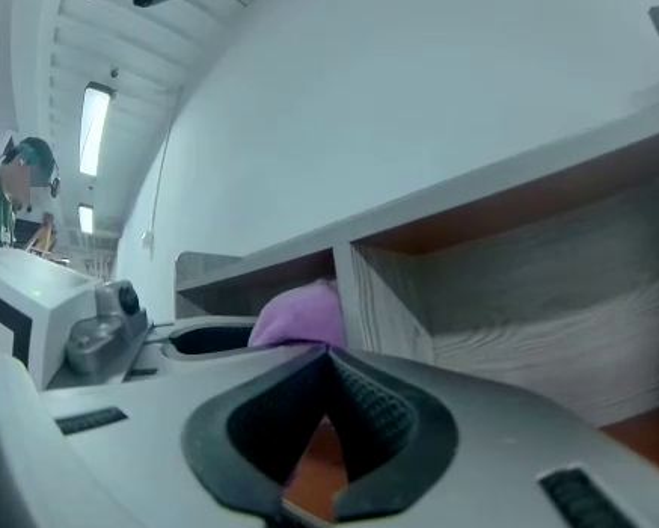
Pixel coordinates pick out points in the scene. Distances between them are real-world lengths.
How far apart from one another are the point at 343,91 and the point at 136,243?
6.627 ft

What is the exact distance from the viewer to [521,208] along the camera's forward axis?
114mm

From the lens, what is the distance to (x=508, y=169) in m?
0.08

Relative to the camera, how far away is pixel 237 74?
1.962 ft

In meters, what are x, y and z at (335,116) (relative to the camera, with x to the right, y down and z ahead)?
(0.010, -0.232, 0.315)

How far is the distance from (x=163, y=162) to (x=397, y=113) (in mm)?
1531

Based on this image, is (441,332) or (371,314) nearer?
(371,314)

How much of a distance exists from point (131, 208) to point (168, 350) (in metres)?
3.11

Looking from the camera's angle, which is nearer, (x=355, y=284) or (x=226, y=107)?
(x=355, y=284)

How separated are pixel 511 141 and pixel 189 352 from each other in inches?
12.96

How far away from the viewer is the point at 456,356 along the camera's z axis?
8.06 inches

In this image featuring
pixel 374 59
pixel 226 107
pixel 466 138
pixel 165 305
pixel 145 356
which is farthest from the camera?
pixel 165 305

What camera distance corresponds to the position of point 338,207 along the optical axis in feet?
0.99

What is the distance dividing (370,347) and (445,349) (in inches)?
5.35

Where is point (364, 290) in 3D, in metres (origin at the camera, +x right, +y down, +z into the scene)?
(0.020, 0.015, 0.130)

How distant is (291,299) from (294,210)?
0.806ft

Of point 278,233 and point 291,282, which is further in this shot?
point 278,233

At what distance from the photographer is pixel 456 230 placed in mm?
141

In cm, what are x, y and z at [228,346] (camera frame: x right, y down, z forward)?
(-7.0, 5.8, 14.9)

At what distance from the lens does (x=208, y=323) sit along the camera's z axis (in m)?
0.15

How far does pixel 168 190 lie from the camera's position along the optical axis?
95.3 centimetres

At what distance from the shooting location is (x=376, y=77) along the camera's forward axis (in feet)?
0.89

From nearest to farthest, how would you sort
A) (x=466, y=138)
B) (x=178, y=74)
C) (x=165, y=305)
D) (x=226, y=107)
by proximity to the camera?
(x=466, y=138) < (x=226, y=107) < (x=165, y=305) < (x=178, y=74)
